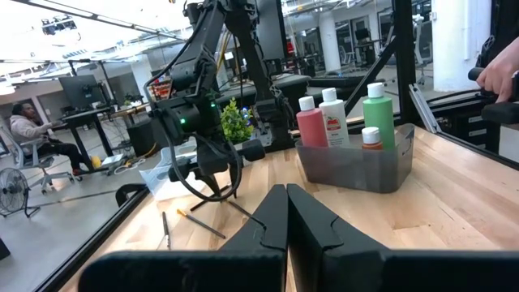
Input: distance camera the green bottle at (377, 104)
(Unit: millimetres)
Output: 459 millimetres
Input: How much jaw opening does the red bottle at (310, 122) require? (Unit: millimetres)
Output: 47 millimetres
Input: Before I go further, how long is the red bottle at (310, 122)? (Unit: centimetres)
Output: 9.7 centimetres
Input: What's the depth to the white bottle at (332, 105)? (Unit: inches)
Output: 20.8 inches
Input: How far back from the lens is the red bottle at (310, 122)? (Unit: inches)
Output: 19.8 inches
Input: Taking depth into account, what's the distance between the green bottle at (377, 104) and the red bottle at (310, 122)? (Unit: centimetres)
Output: 12.0 centimetres
